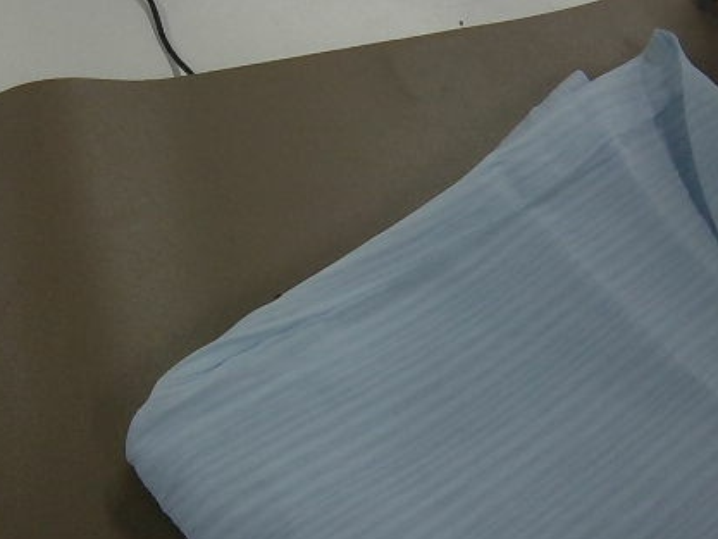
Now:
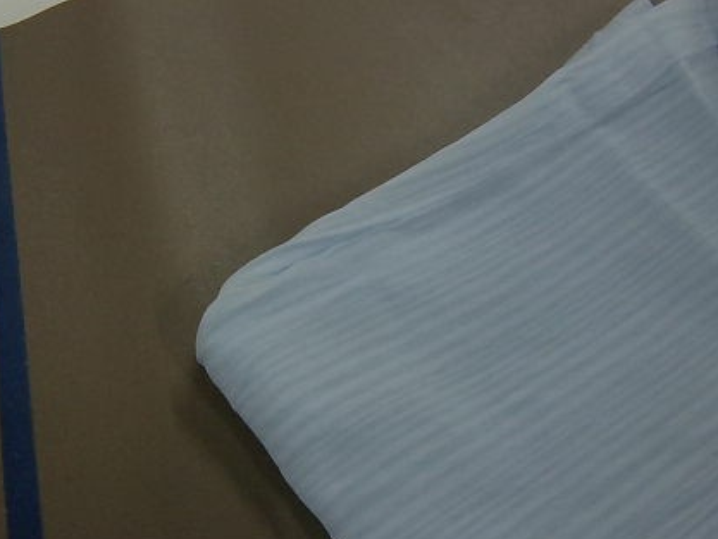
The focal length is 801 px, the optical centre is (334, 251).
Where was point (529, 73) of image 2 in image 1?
[467, 151]
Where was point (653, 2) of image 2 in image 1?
[589, 77]
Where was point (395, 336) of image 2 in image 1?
[328, 429]
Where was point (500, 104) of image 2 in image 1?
[437, 184]
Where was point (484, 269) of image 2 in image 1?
[418, 356]
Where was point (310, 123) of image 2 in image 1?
[249, 209]
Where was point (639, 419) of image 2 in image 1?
[568, 508]
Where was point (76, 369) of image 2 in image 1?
[11, 471]
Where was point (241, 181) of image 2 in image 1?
[179, 271]
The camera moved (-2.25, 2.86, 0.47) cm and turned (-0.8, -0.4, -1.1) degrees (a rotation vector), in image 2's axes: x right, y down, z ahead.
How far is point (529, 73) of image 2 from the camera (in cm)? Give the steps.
Same point in image 1: (467, 151)
Lens distortion: small
With the camera's turn undone = (467, 151) rotated by (0.8, 0.4, 1.1) degrees = (475, 142)
Disparity in y = 142 - 73 = 69 px
Pixels from centre = 142 - 251 = -109 px
Depth = (focal length * move down - pixels from centre * move ahead) / disparity = (801 * 2.86 - (-109) * 0.47) / 69 = (2290.86 - (-51.23)) / 69 = 2342.09 / 69 = 33.9 cm
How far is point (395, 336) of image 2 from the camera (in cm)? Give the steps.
Same point in image 1: (328, 429)
Lens distortion: small
With the camera's turn undone = (328, 429) rotated by (0.8, 0.4, 1.1) degrees = (330, 417)
Disparity in y = 417 - 336 = 81 px
Pixels from centre = 417 - 251 = 166 px
Depth = (focal length * move down - pixels from centre * move ahead) / disparity = (801 * 2.86 - 166 * 0.47) / 81 = (2290.86 - 78.02) / 81 = 2212.84 / 81 = 27.3 cm
